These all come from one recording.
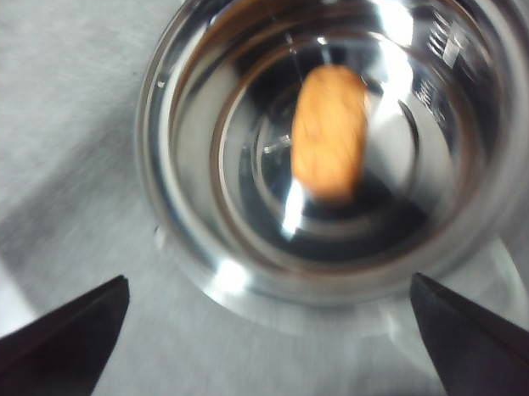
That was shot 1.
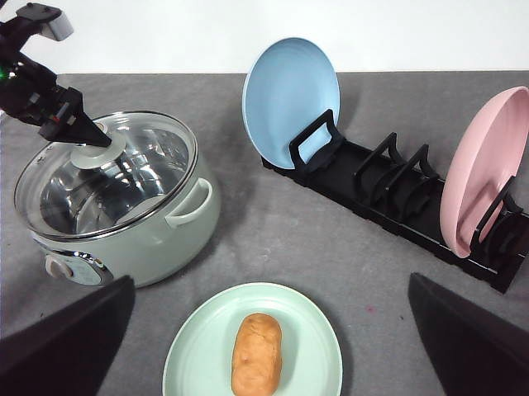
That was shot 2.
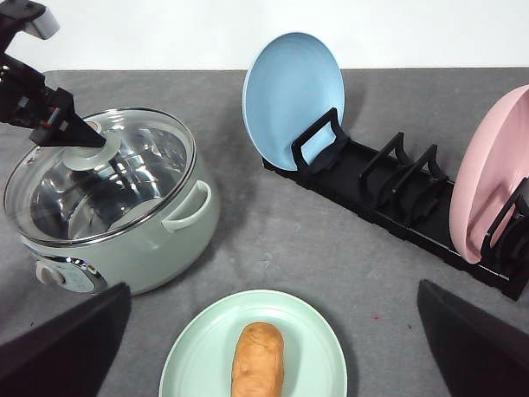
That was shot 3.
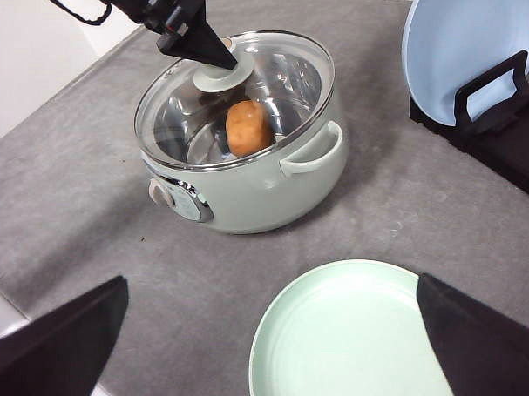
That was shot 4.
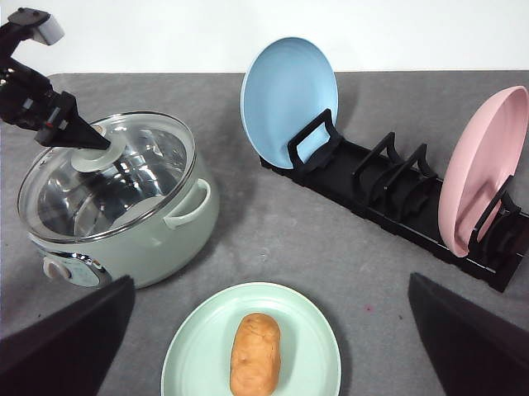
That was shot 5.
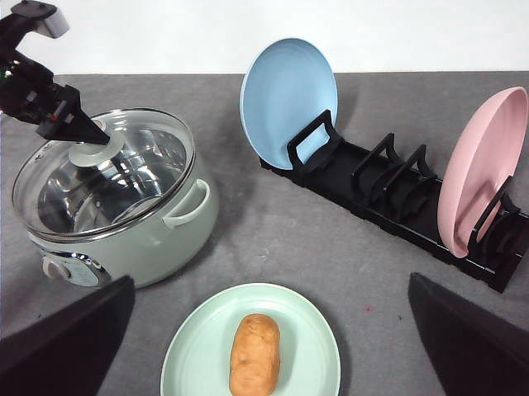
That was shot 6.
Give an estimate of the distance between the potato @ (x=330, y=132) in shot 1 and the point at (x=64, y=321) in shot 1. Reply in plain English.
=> 8.0 in
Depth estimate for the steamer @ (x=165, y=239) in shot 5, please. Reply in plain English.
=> Roughly 18.4 in from the viewpoint.
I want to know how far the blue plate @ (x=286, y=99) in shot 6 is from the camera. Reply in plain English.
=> Maybe 23.8 in.
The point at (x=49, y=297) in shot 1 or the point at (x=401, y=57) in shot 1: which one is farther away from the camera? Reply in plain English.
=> Probably the point at (x=49, y=297) in shot 1.
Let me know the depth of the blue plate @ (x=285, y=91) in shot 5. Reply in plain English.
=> Estimated at 23.6 in.
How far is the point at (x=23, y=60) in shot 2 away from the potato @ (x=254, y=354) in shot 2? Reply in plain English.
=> Roughly 15.2 in in a straight line.
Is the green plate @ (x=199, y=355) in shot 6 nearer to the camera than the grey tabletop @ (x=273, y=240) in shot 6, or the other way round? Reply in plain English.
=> The green plate, by the look of it.
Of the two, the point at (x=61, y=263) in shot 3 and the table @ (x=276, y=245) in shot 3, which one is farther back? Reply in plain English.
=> The table @ (x=276, y=245) in shot 3 is the more distant one.
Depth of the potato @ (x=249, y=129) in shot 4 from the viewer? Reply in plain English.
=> Estimated at 18.6 in.
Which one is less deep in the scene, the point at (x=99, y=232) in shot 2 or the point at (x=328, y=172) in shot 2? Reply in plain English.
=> The point at (x=99, y=232) in shot 2, I think.
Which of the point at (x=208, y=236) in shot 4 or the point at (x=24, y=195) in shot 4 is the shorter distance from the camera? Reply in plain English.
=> The point at (x=208, y=236) in shot 4 is nearer.
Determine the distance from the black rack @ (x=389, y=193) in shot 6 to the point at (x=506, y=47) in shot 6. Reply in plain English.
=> Somewhere around 17.6 in.
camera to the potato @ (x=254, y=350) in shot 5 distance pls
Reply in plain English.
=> Estimated at 15.5 in.
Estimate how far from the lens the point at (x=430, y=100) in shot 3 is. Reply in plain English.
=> About 27.6 in from the camera.
